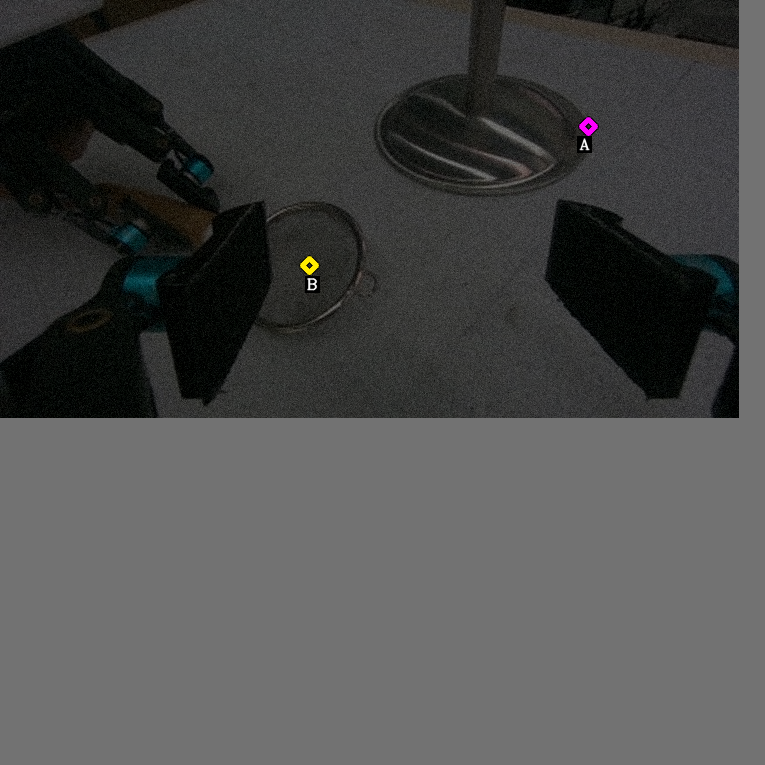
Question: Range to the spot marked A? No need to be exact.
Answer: 26 cm

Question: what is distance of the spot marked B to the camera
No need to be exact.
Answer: 20 cm

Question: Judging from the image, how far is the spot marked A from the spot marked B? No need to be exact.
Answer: 21 cm

